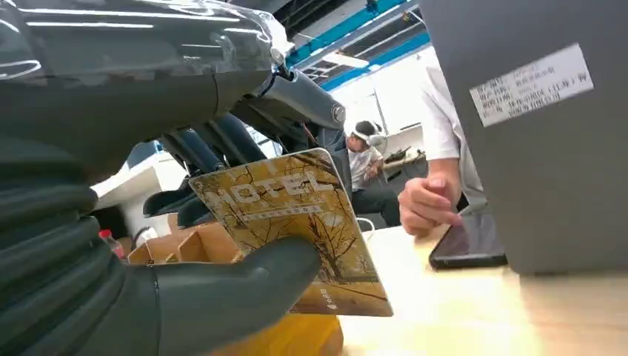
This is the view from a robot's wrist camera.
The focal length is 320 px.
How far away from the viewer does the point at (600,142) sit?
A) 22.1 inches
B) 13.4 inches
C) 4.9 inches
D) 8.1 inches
D

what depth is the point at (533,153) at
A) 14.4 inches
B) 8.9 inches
B

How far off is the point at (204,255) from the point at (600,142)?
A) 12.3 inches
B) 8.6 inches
A

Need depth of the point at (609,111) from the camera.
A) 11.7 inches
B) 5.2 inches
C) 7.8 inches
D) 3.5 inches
C

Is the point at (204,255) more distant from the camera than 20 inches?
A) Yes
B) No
B

